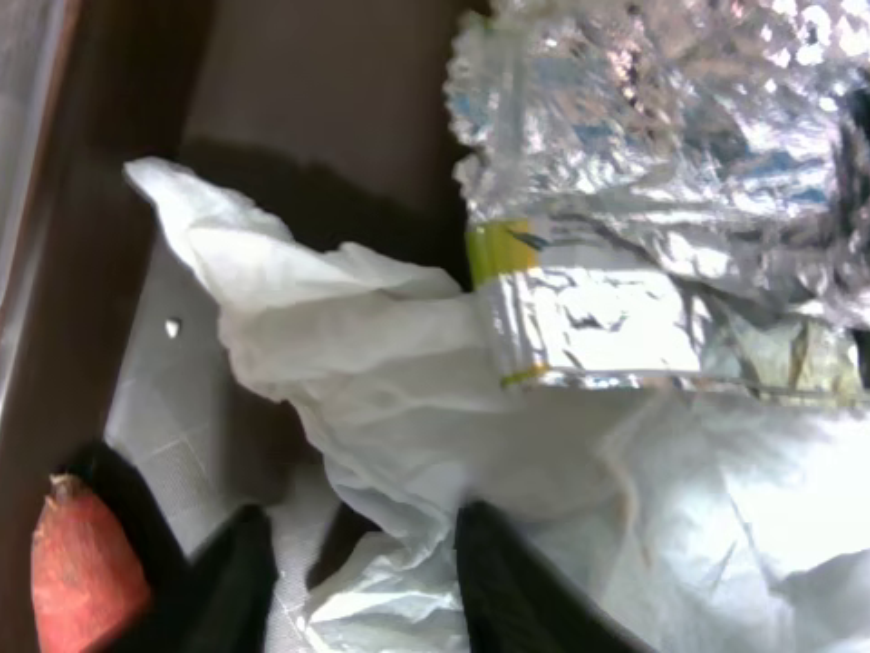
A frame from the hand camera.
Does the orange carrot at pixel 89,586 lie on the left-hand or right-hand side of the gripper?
The orange carrot at pixel 89,586? left.
